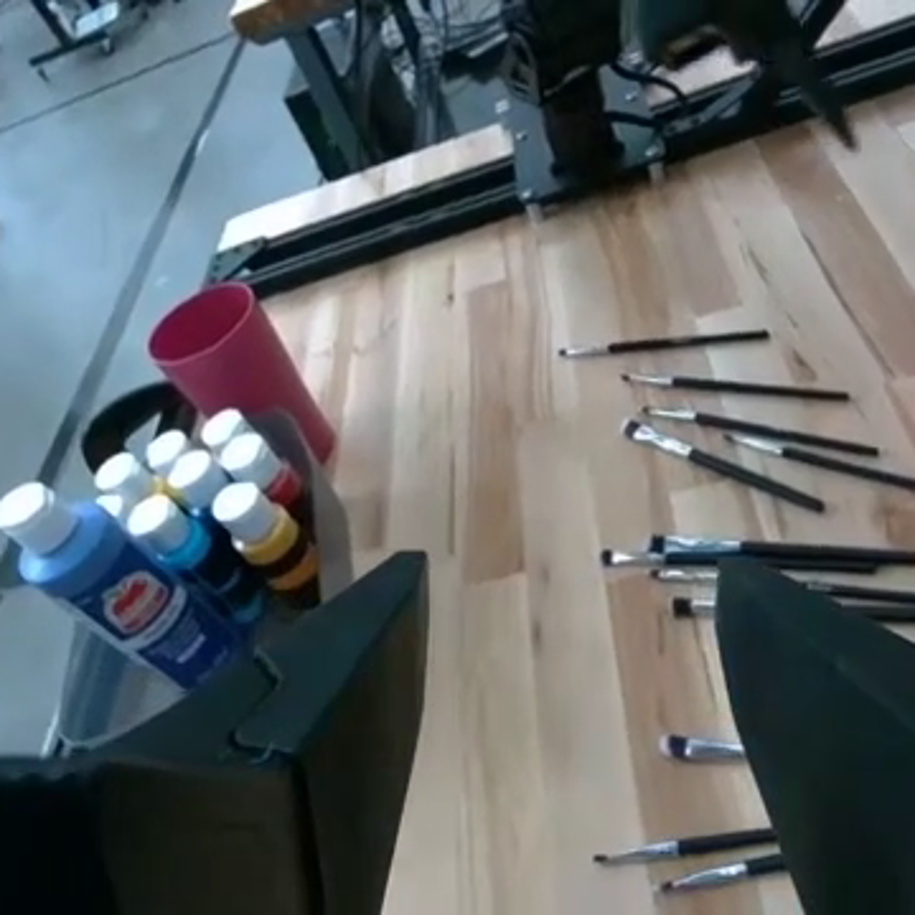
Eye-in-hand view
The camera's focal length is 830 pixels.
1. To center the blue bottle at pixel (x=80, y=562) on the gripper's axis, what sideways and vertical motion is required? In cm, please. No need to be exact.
left: 21 cm; down: 12 cm
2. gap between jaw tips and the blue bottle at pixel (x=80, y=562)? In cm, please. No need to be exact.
approximately 35 cm
